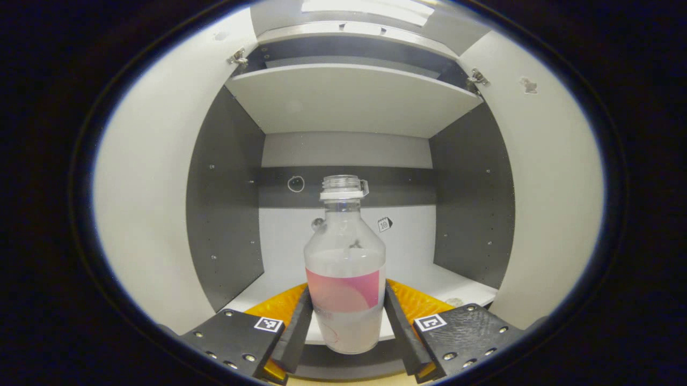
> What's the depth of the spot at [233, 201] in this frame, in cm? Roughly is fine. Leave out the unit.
28
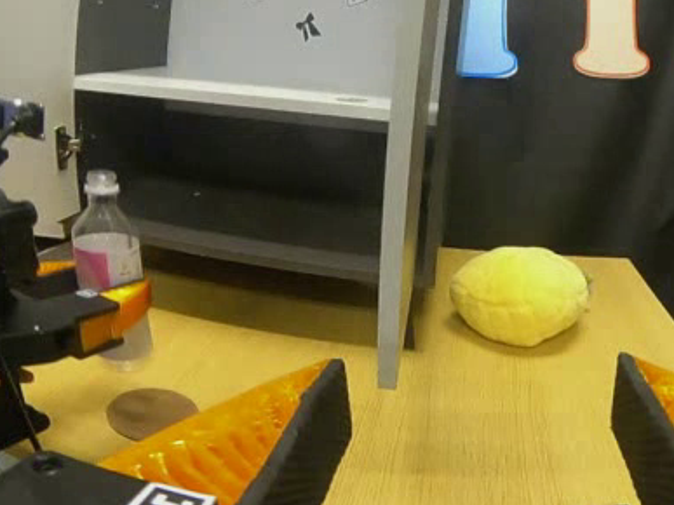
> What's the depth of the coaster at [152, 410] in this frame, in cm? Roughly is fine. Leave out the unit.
56
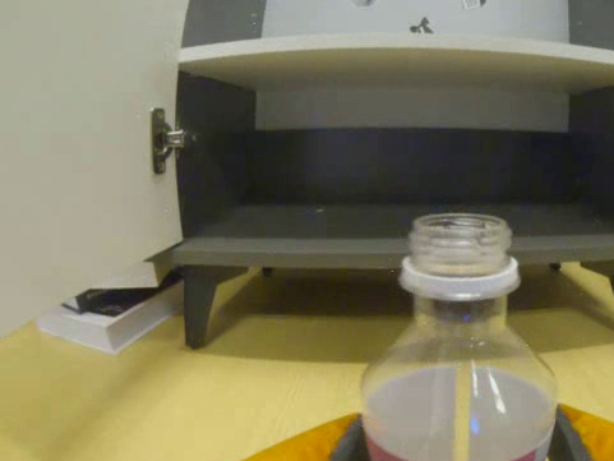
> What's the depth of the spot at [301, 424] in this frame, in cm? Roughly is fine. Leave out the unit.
31
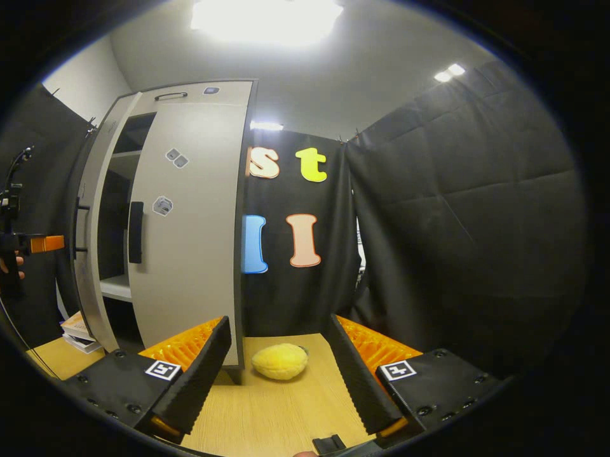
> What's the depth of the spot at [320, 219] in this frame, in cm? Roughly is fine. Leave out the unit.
106
